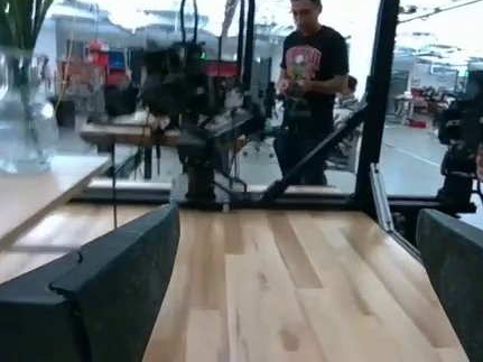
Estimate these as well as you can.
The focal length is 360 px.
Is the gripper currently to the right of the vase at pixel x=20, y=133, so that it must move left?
yes
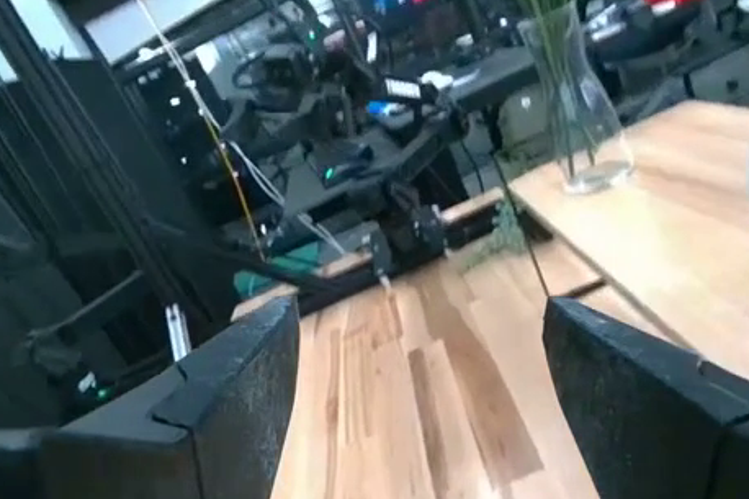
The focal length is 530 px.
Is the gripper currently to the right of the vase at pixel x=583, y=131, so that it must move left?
no
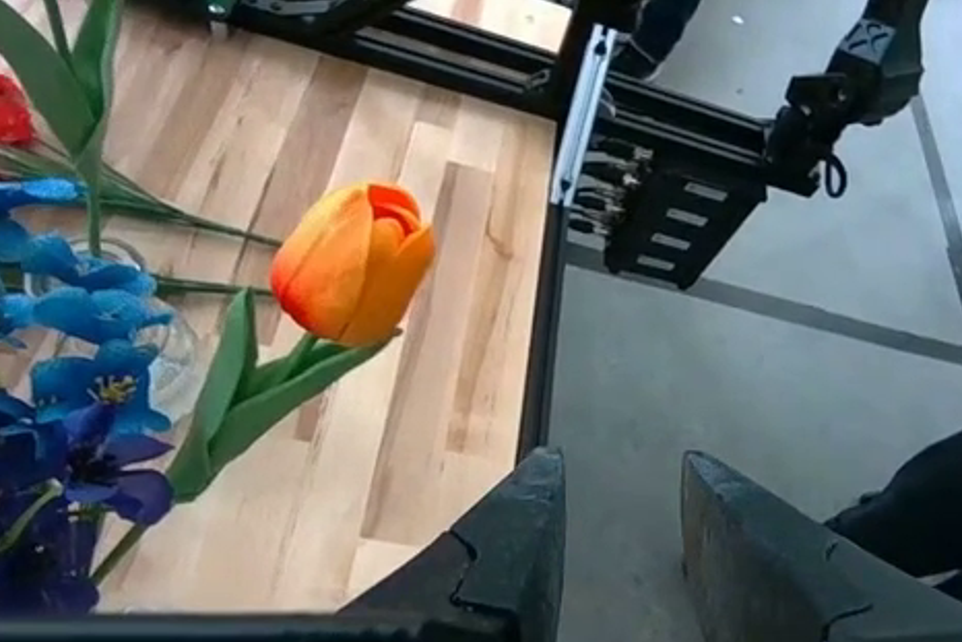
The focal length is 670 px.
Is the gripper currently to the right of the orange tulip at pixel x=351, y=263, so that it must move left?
yes
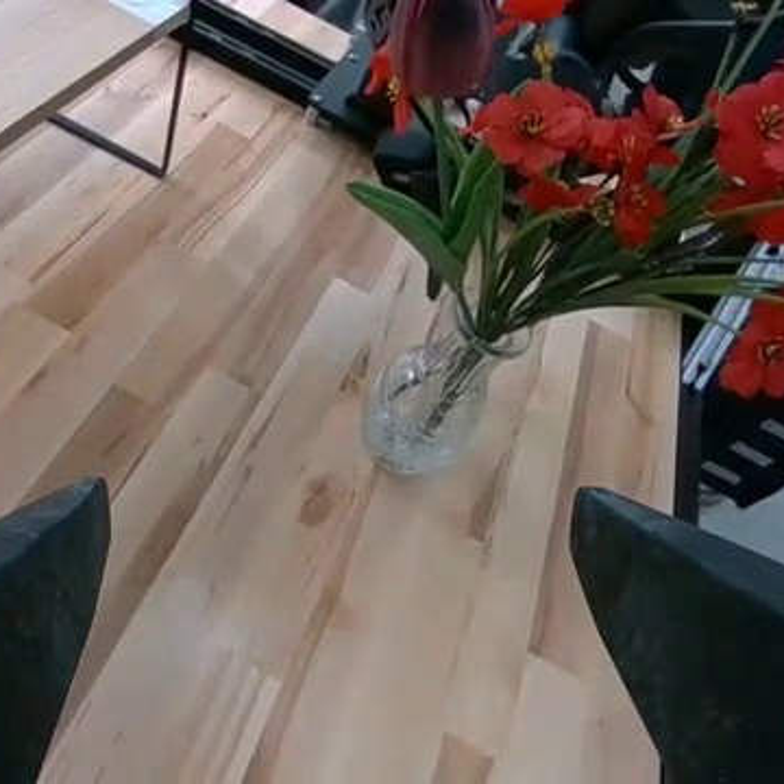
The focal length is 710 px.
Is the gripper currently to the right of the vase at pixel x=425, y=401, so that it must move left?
no
